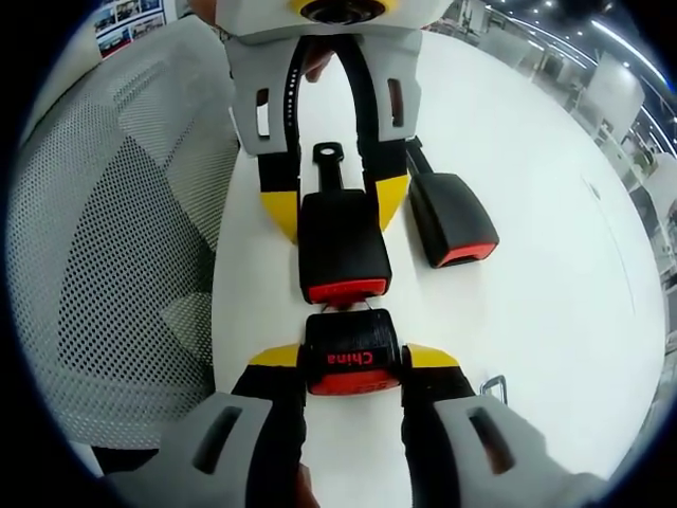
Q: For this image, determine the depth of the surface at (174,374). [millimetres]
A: 108
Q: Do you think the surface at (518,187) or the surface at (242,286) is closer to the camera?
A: surface at (242,286)
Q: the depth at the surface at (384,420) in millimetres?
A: 108
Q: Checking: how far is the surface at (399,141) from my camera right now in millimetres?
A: 114
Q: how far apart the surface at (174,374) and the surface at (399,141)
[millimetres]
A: 214
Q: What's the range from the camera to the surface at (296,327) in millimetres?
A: 135
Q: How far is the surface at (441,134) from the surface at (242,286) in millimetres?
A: 269
